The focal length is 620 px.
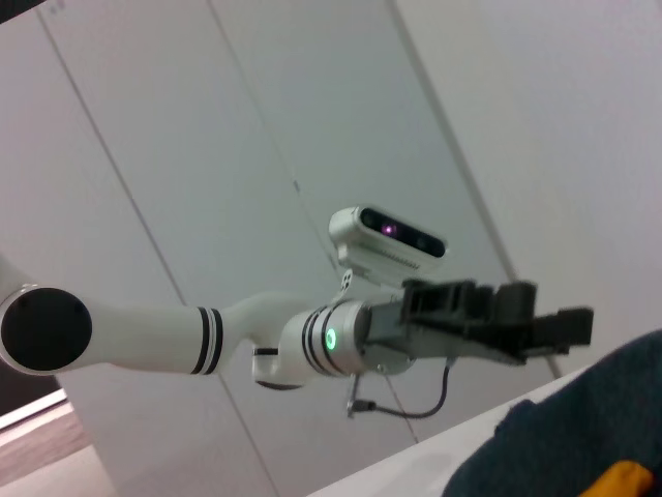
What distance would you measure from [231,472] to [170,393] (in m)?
0.228

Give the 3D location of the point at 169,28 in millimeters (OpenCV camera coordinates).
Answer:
(-341, -448, 1276)

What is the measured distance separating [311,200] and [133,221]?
0.381 metres

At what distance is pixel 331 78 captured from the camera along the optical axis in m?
1.268

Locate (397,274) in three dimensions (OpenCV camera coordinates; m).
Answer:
(0.059, 0.024, 0.612)

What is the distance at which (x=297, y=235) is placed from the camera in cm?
130.6

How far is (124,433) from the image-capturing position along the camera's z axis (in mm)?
1445

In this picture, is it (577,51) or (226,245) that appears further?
(226,245)

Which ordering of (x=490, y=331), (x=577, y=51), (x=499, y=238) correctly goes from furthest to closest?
(x=499, y=238)
(x=577, y=51)
(x=490, y=331)

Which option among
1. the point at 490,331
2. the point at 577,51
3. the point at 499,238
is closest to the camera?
the point at 490,331

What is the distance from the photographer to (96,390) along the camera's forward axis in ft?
4.721

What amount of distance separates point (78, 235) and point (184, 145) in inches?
11.81

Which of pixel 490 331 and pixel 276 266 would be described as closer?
pixel 490 331

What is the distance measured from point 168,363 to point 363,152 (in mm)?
769

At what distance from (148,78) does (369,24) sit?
0.463m

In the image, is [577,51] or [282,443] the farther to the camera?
[282,443]

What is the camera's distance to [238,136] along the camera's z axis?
129.4 centimetres

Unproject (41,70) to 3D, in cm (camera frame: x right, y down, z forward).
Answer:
(-61.1, -37.0, 130.5)

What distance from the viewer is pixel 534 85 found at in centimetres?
91.3

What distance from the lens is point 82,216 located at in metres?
1.333

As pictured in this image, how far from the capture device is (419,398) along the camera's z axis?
1.383 m

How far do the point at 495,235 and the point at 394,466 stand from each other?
67.5cm

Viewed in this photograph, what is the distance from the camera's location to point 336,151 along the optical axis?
128.3 centimetres
